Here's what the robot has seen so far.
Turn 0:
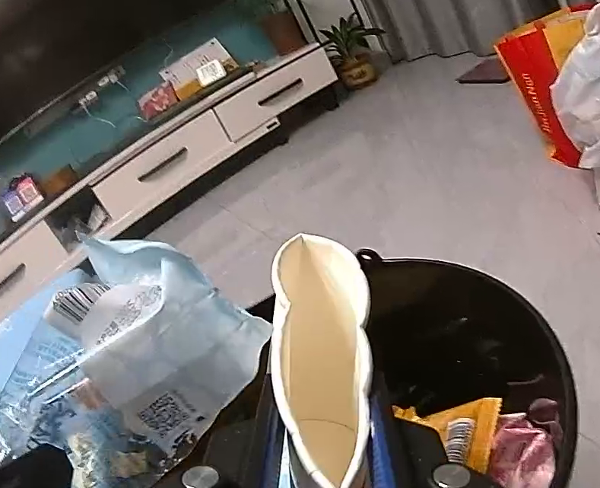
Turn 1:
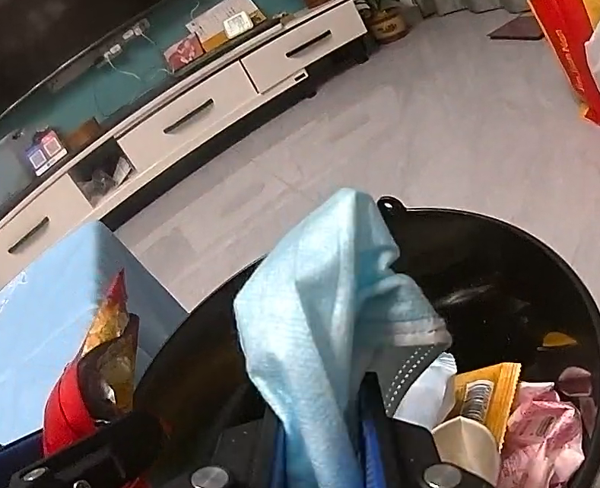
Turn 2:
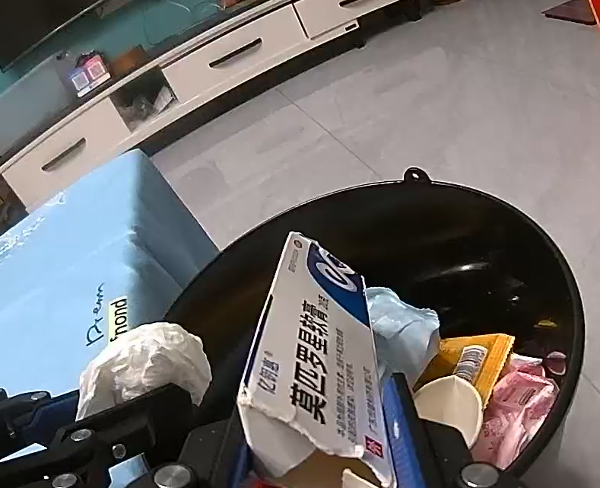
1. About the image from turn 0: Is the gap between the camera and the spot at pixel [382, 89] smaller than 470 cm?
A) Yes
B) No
A
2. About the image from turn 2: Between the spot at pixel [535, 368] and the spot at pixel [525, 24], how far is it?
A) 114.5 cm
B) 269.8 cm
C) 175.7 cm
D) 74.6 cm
C
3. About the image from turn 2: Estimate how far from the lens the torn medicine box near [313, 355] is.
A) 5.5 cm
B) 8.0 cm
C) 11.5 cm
C
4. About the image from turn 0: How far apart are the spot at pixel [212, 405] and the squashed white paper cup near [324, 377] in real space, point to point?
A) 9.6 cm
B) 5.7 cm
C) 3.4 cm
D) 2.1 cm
B
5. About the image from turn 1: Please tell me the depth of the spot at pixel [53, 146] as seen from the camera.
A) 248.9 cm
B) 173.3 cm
B
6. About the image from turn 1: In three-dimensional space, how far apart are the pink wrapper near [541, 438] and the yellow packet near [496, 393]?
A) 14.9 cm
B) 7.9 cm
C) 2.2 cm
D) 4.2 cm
D
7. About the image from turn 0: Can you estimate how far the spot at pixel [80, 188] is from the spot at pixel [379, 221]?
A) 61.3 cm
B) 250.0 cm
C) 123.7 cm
C
